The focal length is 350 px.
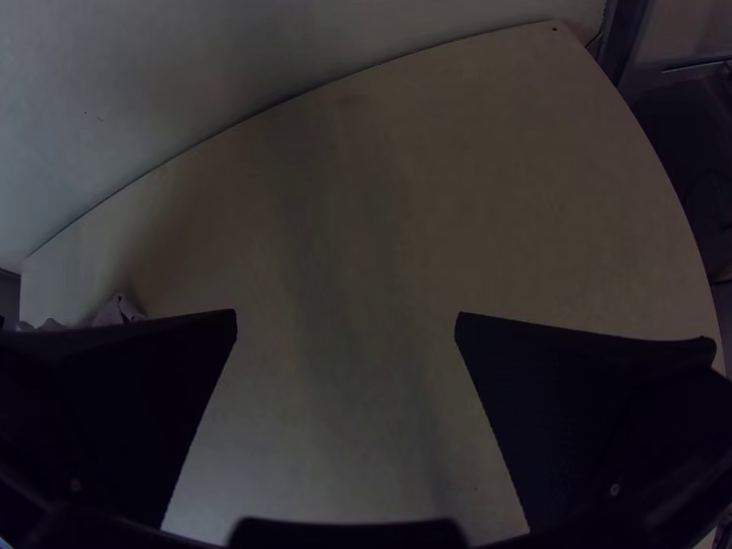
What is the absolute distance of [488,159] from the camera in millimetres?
314

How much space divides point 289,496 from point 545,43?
0.587 m

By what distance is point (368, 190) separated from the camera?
1.119ft

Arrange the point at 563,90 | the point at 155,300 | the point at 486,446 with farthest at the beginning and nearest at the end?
the point at 155,300, the point at 563,90, the point at 486,446

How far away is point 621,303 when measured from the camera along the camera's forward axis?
256mm

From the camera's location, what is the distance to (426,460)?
27.8 centimetres

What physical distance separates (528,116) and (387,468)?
14.57 inches

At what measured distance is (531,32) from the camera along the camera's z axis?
0.323 metres

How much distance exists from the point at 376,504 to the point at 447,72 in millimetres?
459

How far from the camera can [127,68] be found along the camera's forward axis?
284mm

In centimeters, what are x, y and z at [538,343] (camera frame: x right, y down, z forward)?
(3.7, 1.6, 6.9)

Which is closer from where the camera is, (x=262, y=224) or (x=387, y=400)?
(x=387, y=400)

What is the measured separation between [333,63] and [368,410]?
387 millimetres

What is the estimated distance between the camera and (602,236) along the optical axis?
27.1cm

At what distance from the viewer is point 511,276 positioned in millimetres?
290

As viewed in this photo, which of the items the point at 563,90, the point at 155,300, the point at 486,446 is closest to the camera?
the point at 486,446

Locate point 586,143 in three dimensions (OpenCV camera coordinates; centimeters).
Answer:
(22.8, -12.5, 28.7)

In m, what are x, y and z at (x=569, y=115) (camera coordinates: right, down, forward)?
(0.220, -0.160, 0.296)

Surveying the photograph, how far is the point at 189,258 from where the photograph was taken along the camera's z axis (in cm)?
38.6

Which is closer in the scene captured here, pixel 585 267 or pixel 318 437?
pixel 585 267

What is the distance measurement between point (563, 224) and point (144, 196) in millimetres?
540

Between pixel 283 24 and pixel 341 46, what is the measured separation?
7.7 centimetres

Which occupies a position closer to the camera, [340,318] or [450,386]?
[450,386]
